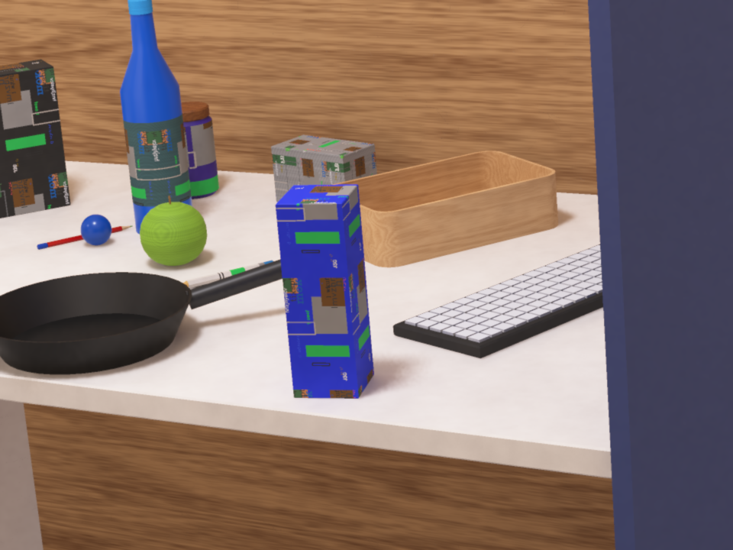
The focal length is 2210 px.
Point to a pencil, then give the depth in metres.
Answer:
(74, 238), 2.847 metres

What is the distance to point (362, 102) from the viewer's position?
2.990 metres

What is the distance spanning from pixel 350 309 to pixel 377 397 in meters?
0.097

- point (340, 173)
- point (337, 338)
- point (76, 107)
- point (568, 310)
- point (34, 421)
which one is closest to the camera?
point (337, 338)

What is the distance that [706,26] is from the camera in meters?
2.119

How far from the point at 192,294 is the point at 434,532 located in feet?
2.701

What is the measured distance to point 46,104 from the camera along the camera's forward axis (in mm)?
2972

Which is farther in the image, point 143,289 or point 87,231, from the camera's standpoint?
point 87,231

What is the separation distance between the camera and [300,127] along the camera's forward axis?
10.004 feet

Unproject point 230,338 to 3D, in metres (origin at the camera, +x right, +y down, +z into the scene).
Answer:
(-0.149, 0.069, 2.438)

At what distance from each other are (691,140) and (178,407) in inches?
23.37

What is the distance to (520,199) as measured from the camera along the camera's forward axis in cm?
270.1

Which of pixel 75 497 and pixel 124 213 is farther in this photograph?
pixel 75 497

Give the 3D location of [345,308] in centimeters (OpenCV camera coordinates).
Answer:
(-2.1, 3.3, 219.9)

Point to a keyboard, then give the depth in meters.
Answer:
[512, 308], 2.405 meters

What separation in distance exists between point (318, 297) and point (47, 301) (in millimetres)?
461

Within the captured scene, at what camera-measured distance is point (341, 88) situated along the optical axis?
9.838ft

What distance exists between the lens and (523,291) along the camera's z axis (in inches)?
96.76

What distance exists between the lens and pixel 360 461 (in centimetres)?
317.4
